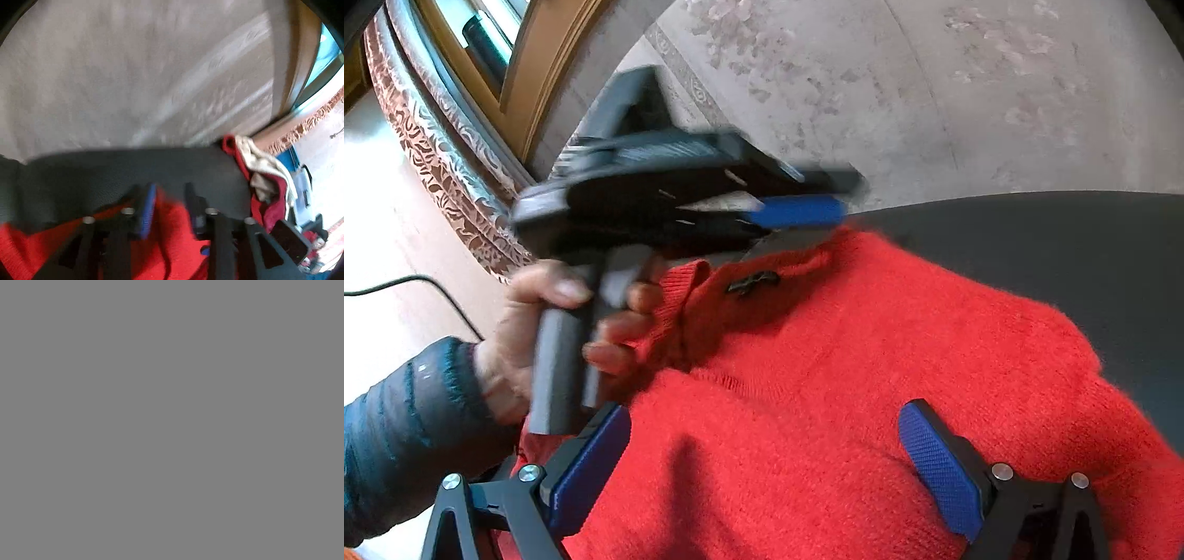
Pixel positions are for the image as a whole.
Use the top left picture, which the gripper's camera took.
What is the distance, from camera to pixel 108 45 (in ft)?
0.205

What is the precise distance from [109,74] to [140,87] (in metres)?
0.035

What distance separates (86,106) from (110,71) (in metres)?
0.043

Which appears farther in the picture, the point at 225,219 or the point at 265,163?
the point at 265,163

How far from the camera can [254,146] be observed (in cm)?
53.9

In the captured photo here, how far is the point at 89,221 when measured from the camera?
0.061m

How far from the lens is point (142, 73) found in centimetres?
10.0

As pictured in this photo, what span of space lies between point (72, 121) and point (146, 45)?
0.337ft

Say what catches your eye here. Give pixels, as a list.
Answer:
- patterned grey wall [150, 75]
- sweater [172, 237]

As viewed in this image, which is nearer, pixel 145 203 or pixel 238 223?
pixel 238 223

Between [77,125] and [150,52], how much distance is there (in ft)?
0.345

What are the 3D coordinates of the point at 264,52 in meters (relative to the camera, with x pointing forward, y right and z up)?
(0.108, 0.128, 0.127)

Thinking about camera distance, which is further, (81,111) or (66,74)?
(81,111)

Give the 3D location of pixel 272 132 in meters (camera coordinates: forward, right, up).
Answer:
(0.615, 0.620, 0.088)

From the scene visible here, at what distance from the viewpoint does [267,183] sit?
0.423 meters

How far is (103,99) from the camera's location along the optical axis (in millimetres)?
107

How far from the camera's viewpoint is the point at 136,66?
90 millimetres

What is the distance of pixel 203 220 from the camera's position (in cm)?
7.2
